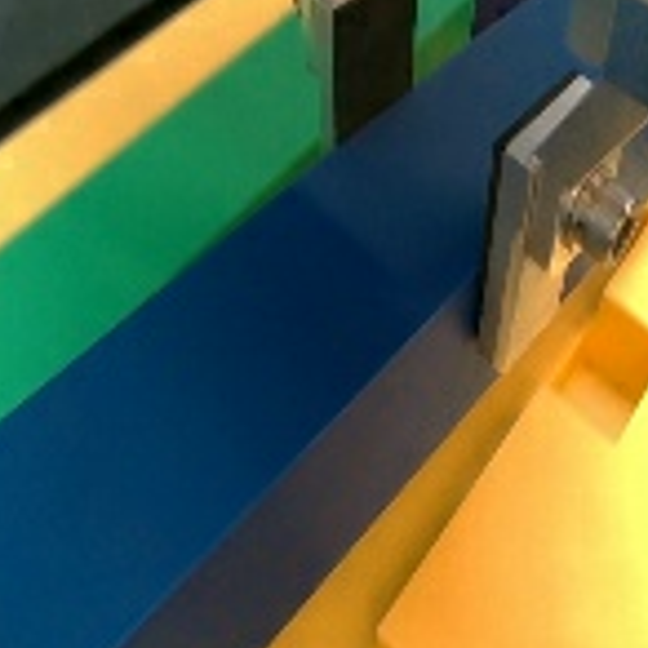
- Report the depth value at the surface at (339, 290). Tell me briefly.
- The surface at (339, 290) sits 121 millimetres from the camera.
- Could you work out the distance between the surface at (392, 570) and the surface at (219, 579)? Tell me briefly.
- The distance from the surface at (392, 570) to the surface at (219, 579) is 78 millimetres.
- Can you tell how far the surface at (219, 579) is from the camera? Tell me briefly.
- Along the camera's viewing axis, the surface at (219, 579) is 103 millimetres out.
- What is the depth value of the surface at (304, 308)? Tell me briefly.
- The camera is separated from the surface at (304, 308) by 119 millimetres.
